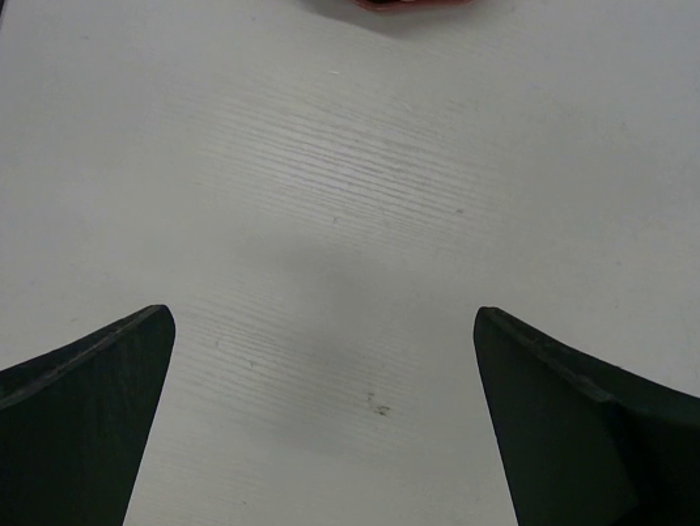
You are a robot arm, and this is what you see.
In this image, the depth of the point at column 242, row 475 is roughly 31.5 centimetres.
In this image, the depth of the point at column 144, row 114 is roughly 29.9 centimetres.
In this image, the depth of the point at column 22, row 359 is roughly 30.8 centimetres.
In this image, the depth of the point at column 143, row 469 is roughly 31.4 centimetres.
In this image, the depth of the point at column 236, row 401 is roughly 31.2 centimetres.
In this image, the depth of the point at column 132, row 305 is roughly 30.7 centimetres.
